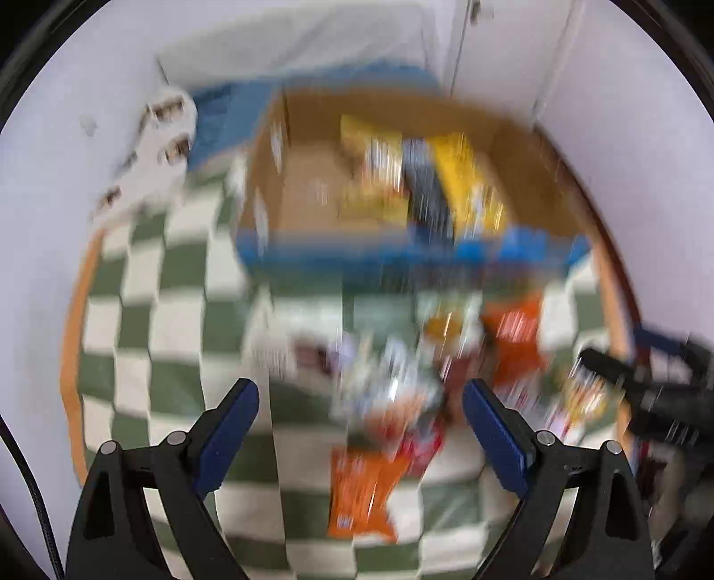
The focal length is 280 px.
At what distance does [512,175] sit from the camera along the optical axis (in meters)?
0.31

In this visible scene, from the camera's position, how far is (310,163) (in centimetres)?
32.8

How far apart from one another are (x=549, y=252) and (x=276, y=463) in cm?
31.6

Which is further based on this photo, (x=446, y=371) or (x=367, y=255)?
(x=446, y=371)

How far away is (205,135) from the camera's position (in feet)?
2.87

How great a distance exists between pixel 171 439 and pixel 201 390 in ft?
0.69

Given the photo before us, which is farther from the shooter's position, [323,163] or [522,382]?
[323,163]

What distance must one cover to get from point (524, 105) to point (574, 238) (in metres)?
2.03

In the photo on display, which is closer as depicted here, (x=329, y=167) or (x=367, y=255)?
(x=367, y=255)

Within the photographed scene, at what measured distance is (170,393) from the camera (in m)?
0.23

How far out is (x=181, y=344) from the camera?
0.25 m

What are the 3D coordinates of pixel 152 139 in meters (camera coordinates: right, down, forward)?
(-0.875, -0.690, 0.752)

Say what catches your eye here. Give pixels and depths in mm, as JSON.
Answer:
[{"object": "checkered blanket", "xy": [147, 312], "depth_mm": 255}, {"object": "orange packet", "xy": [513, 339], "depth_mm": 263}, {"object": "cardboard box", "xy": [308, 196], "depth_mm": 309}]

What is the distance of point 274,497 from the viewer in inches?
8.93

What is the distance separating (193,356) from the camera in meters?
0.25

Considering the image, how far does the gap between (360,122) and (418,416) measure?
35.0cm

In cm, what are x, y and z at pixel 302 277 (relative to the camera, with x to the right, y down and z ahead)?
(-4.1, -1.9, 19.7)

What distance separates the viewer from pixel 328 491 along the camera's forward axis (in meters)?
0.23
